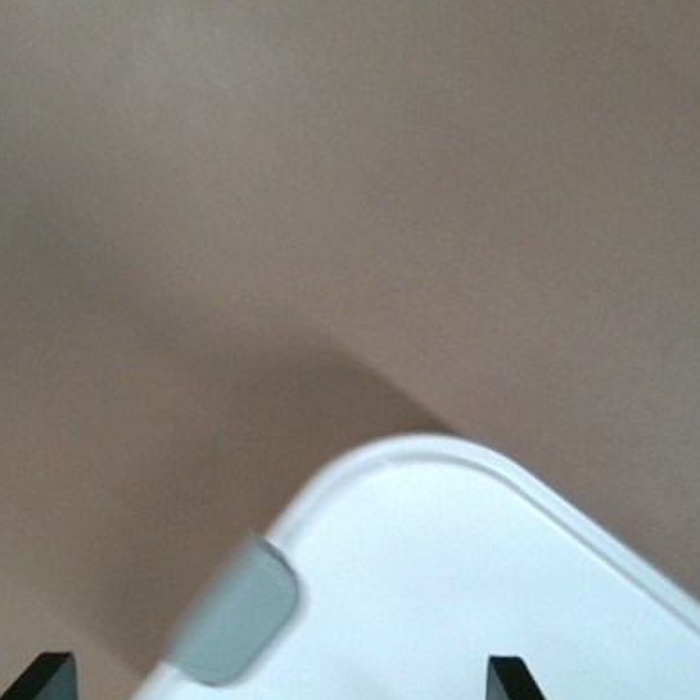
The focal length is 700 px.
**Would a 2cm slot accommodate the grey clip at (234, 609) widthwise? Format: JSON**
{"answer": false}

